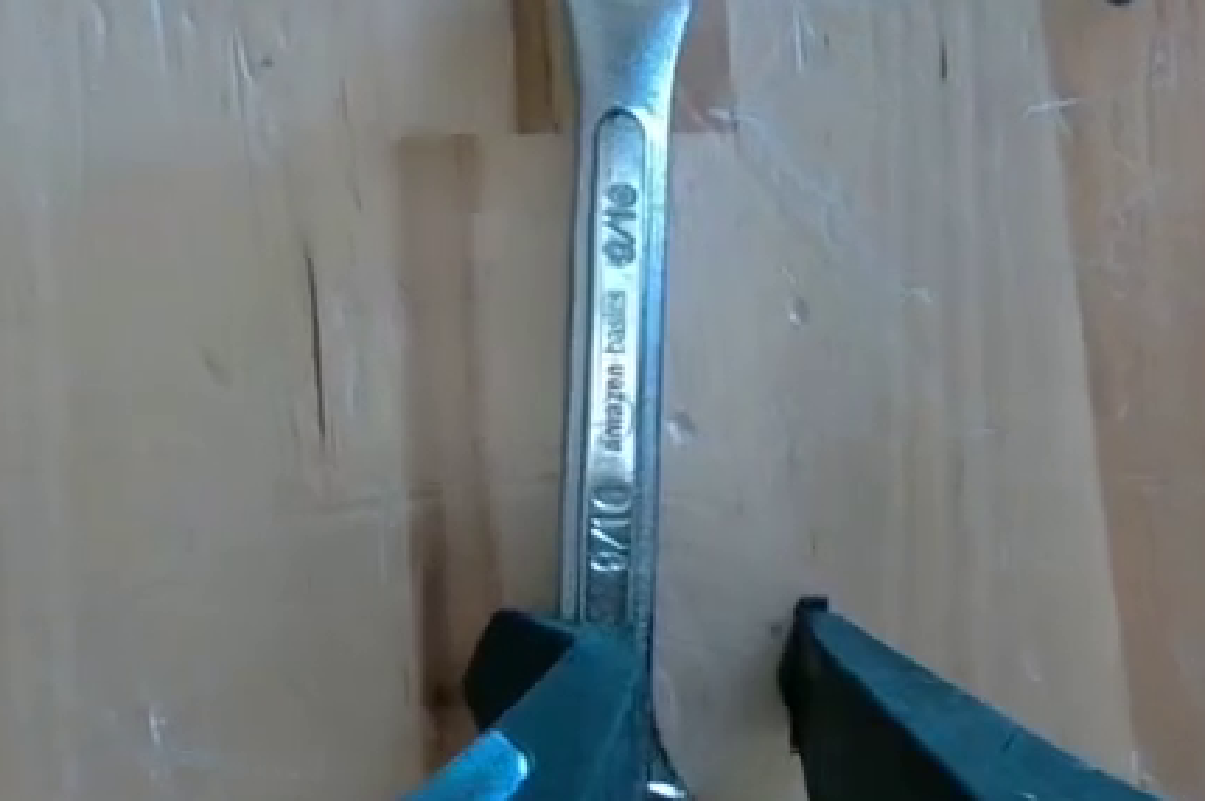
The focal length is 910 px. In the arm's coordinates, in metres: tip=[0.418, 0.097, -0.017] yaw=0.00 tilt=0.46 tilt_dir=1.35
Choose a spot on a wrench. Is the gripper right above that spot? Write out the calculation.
Wrench: at (615, 208)
Spot straight below the gripper: (728, 650)
Error right in the picture ≈ -0.015 m
Error up in the picture ≈ 0.050 m
Picture right, in the arm's axes = (cos(yaw), sin(yaw)) = (cos(0.00), sin(0.00)) = (1.000, 0.000)
Picture up, in the arm's axes = (-sin(yaw), cos(yaw)) = (0.000, 1.000)
Move = error right * picture right + error up * picture up = -0.015 * (1.000, 0.000) + 0.050 * (0.000, 1.000) = (-0.015, 0.050) m
Target = tip + move = (0.418, 0.097) + (-0.015, 0.050) = (0.403, 0.147) m
Distance to move = sqrt((-0.015)^2 + 0.050^2) = 0.052 m
Lined up (within 0.02 m)? 0.052 >= 0.02, so no
